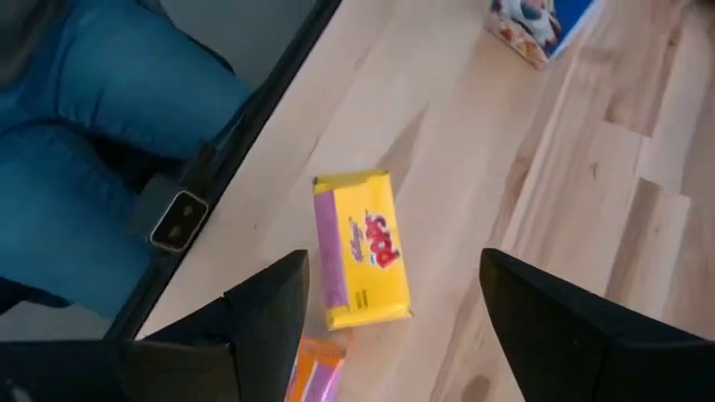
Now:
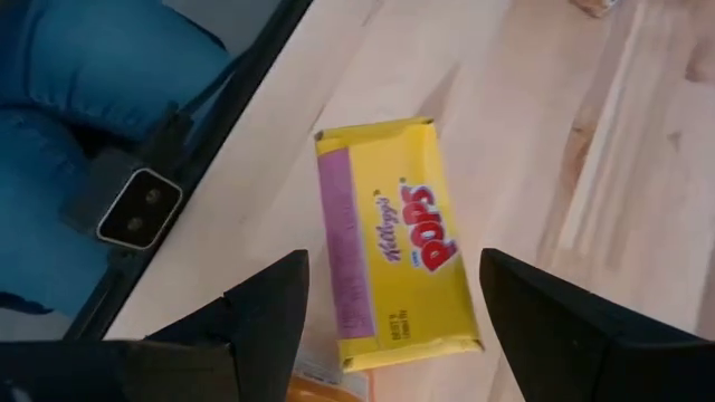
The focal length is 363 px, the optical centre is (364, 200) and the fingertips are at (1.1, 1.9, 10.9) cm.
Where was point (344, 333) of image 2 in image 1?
[329, 304]
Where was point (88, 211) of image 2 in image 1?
[144, 223]
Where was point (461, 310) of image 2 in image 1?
[401, 291]
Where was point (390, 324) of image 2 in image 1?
[356, 298]
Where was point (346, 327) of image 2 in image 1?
[330, 300]
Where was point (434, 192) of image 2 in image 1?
[386, 219]
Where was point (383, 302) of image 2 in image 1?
[352, 285]
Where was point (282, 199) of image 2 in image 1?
[284, 212]
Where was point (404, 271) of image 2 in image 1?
[365, 267]
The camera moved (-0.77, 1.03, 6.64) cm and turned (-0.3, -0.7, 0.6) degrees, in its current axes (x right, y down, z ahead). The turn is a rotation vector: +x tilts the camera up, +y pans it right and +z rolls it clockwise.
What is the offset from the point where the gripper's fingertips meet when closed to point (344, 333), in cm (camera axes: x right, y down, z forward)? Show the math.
Match in image 1: (329, 304)
Lens distortion: small
With the camera's turn undone = (329, 304) rotated by (0.3, 0.7, -0.6) degrees = (335, 302)
Disparity in y = 302 - 333 = -31 px
Pixels from centre = 302 - 200 = 102 px
Depth = (focal length · move down - pixels from centre · move ahead) / disparity = (363 · 1.03 - 102 · 6.64) / (-31) = (373.89 - 677.28) / (-31) = -303.39 / (-31) = 9.8 cm
Right of the camera = (x - centre x) · depth / focal length = (344 - 364) · 9.8 / 363 = -0.5 cm
Down from the camera = (y - centre y) · depth / focal length = (333 - 200) · 9.8 / 363 = 3.6 cm
From the fingertips = (right, down, depth) - fingertips = (-0.5, 3.6, 9.8) - (1.1, 1.9, 10.9) = (-1.6, 1.7, -1.1) cm
Would closing now pinch that exact spot? maybe
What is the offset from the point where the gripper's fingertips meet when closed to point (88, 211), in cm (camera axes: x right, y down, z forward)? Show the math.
Match in image 1: (144, 223)
Lens distortion: small
With the camera's turn undone = (144, 223) rotated by (0.3, 0.7, -0.6) degrees = (150, 223)
Disparity in x = 150 - 88 = 62 px
Pixels from centre = 150 - 364 = -214 px
Depth = (focal length · move right - pixels from centre · move ahead) / disparity = (363 · (-0.77) - (-214) · 6.64) / 62 = (-279.51 - (-1420.96)) / 62 = 1141.45 / 62 = 18.4 cm
Right of the camera = (x - centre x) · depth / focal length = (88 - 364) · 18.4 / 363 = -14.0 cm
Down from the camera = (y - centre y) · depth / focal length = (211 - 200) · 18.4 / 363 = 0.6 cm
From the fingertips = (right, down, depth) - fingertips = (-14.0, 0.6, 18.4) - (1.1, 1.9, 10.9) = (-15.1, -1.3, 7.5) cm
Would closing now pinch that exact spot? no
